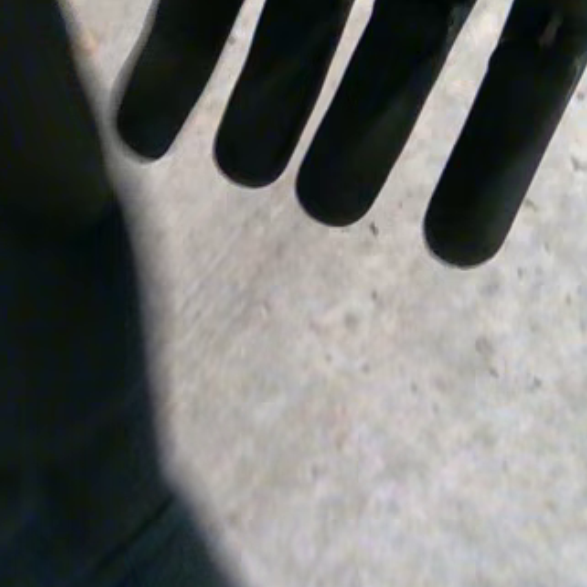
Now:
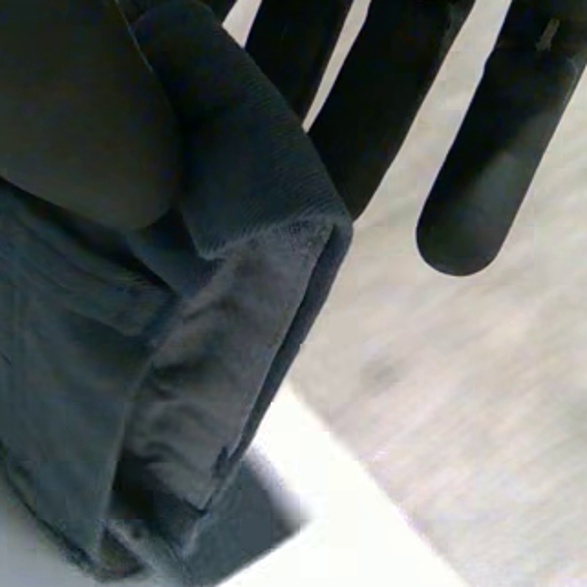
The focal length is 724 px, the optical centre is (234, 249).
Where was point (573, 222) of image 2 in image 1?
[383, 518]
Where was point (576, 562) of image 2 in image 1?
out of view
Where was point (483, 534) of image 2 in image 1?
out of view
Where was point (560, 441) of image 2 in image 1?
out of view
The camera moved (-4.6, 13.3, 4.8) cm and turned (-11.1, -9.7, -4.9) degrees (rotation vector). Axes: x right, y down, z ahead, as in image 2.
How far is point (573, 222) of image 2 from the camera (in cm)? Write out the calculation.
Match in image 1: (383, 518)
Lens distortion: small
Without the rotation = (383, 518) rotated by (11.1, 9.7, 4.9) degrees = (487, 393)
Disparity in y = 393 − 222 = 171 px
Pixels from centre = 393 − 249 = 144 px
Depth = (focal length × move down − pixels from centre × move ahead) ÷ disparity = (724 × 13.3 − 144 × 4.8) ÷ 171 = (9629.2 − 691.2) ÷ 171 = 8938 ÷ 171 = 52.3 cm
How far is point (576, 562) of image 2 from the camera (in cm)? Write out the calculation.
Match in image 1: out of view, so can't triangulate
Depth ≈ 50.8 cm
